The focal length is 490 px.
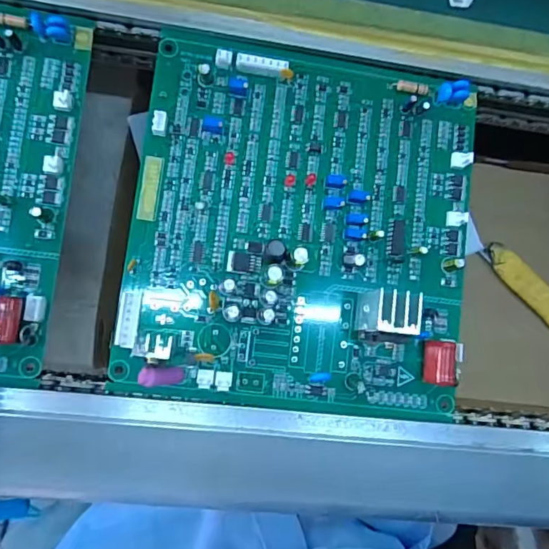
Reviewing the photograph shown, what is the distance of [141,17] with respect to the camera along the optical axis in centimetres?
25.5

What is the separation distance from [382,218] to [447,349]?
7.6 centimetres

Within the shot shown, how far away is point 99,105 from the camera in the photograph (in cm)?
35.3

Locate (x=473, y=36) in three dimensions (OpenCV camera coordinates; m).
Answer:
(0.108, -0.129, 0.262)

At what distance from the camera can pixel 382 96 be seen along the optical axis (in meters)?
0.268

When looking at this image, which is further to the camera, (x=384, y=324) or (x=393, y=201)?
(x=393, y=201)

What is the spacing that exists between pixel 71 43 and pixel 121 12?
3.1 cm

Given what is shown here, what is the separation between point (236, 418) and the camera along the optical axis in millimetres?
239

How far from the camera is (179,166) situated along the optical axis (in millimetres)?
252

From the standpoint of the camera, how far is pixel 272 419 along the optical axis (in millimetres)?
241

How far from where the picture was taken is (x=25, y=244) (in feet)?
0.791

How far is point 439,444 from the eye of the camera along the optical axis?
0.247m

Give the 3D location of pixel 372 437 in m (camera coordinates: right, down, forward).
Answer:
(0.049, 0.081, 0.245)

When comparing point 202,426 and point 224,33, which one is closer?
point 202,426

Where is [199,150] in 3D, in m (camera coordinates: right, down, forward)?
(-0.039, -0.065, 0.254)

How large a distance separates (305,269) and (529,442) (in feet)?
0.486

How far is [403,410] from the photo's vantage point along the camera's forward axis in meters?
0.255

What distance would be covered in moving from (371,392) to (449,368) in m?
0.041

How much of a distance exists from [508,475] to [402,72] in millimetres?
228
